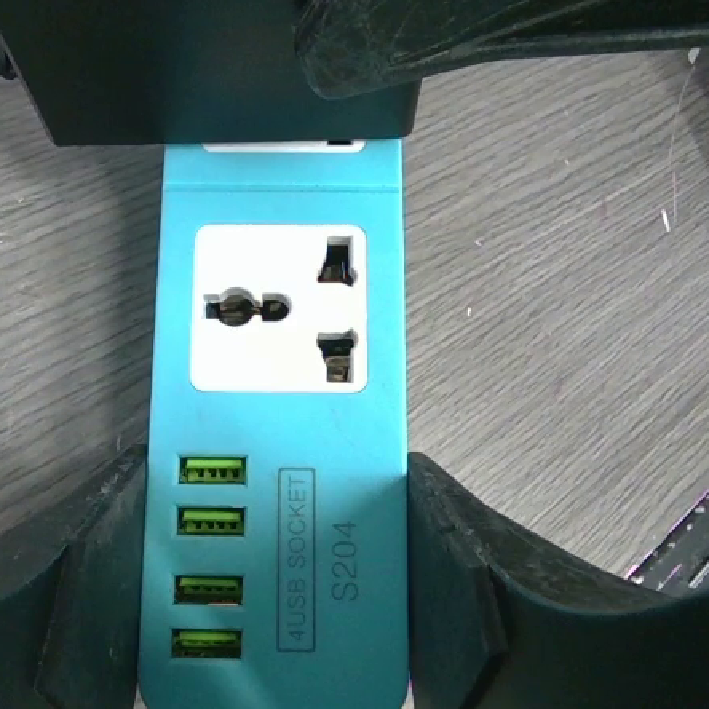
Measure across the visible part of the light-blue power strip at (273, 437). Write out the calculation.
Real size ≈ 4.8 cm
Endpoints: (149, 437), (406, 437)
Apparent size = 406 - 149 = 257 px
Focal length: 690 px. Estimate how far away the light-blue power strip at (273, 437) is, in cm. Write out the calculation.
Distance from the camera = focal length · real size / apparent size = 690 · 4.8 / 257 = 12.9 cm
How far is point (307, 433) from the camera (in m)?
0.13
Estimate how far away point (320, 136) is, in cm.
13.0
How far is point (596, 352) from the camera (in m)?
0.24
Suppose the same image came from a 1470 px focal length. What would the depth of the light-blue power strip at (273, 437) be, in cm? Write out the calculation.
Distance from the camera = focal length · real size / apparent size = 1470 · 4.8 / 257 = 27.5 cm
